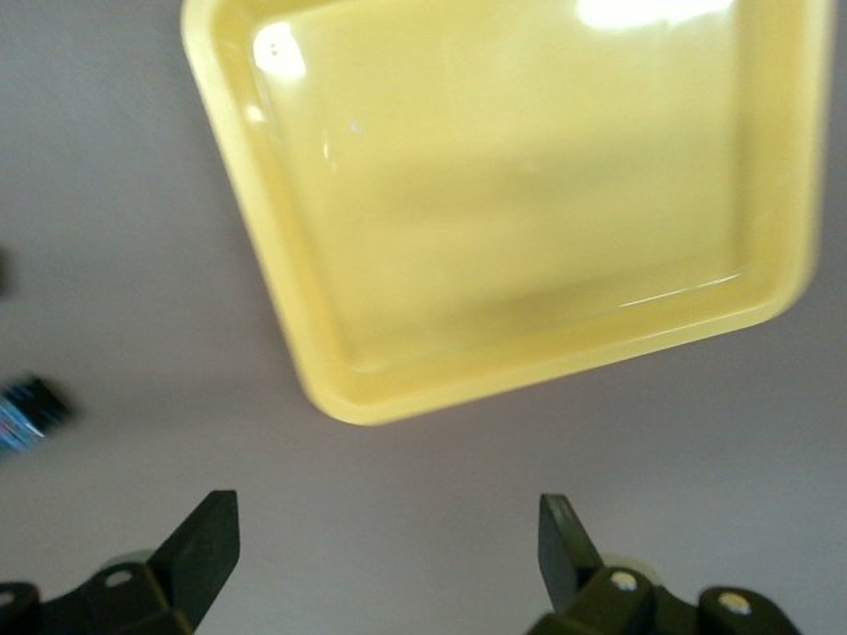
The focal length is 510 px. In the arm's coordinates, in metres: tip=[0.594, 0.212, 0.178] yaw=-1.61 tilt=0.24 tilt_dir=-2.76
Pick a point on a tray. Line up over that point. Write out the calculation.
Tray: at (498, 195)
Where the gripper would land: (379, 320)
Offset right in the picture: about 0.076 m
Offset up in the picture: about 0.079 m
Picture right, in the arm's axes = (cos(yaw), sin(yaw)) = (cos(-1.61), sin(-1.61)) = (-0.039, -0.999)
Picture up, in the arm's axes = (-sin(yaw), cos(yaw)) = (0.999, -0.039)
Move = offset right * picture right + offset up * picture up = 0.076 * (-0.039, -0.999) + 0.079 * (0.999, -0.039) = (0.076, -0.079) m
New position = tip + move = (0.594, 0.212) + (0.076, -0.079) = (0.670, 0.133) m
Distance to move = sqrt(0.076^2 + (-0.079)^2) = 0.110 m
Lined up before the move (within 0.02 m)? 0.110 >= 0.02, so no
